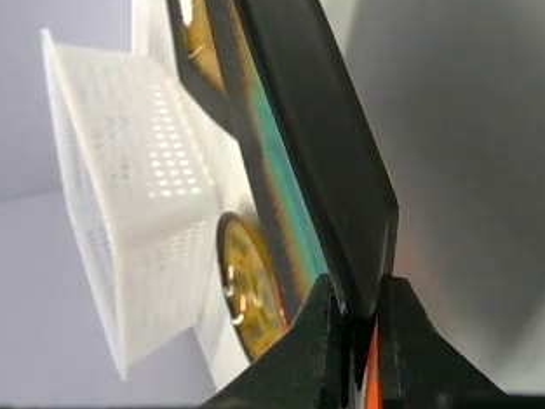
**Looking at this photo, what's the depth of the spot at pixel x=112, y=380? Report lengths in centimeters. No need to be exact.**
Roughly 90 cm

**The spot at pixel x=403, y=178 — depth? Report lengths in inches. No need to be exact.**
Roughly 12 in

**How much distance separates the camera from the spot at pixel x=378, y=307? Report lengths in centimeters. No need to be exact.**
Roughly 12 cm

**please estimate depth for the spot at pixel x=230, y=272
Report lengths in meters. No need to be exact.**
Roughly 0.60 m

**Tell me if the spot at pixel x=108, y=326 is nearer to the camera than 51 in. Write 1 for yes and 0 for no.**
1

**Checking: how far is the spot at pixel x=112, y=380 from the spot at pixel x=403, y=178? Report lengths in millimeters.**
Roughly 678 mm

